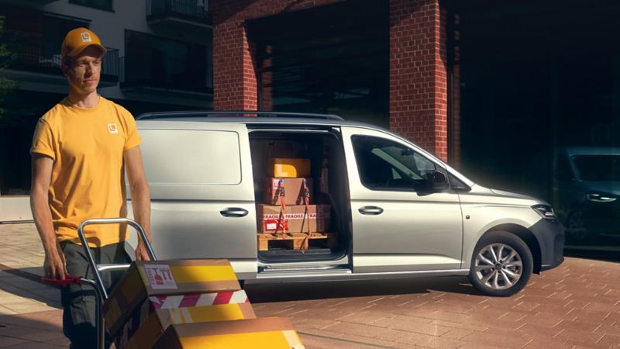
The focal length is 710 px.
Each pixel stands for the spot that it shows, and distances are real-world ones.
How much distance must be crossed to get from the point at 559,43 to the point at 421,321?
21.1 ft

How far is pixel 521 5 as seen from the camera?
448 inches

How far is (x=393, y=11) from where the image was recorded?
12203 mm

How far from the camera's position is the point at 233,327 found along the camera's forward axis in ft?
9.30

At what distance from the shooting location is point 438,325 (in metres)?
6.57

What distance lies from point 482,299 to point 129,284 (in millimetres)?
5496

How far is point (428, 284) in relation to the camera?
8812 millimetres

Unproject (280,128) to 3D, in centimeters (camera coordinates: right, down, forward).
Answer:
(-30, -48, 736)

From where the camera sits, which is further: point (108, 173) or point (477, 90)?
point (477, 90)

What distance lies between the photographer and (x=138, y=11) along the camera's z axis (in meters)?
29.8

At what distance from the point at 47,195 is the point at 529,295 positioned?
6.09 m

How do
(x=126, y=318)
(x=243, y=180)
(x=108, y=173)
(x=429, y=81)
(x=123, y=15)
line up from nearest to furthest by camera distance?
(x=126, y=318) → (x=108, y=173) → (x=243, y=180) → (x=429, y=81) → (x=123, y=15)

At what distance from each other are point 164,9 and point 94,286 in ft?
91.4

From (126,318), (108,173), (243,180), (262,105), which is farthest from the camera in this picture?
(262,105)

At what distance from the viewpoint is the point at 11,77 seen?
24.5 meters

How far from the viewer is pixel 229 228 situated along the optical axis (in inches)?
277

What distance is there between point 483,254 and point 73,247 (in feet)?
17.6

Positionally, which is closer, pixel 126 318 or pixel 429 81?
pixel 126 318

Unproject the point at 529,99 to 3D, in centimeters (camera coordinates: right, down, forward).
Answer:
(369, -126, 1186)

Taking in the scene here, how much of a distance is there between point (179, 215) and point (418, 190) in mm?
2584

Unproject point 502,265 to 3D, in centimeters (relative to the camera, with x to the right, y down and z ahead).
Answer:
(216, 102, 793)

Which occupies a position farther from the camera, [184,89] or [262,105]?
[184,89]

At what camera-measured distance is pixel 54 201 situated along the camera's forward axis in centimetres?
360
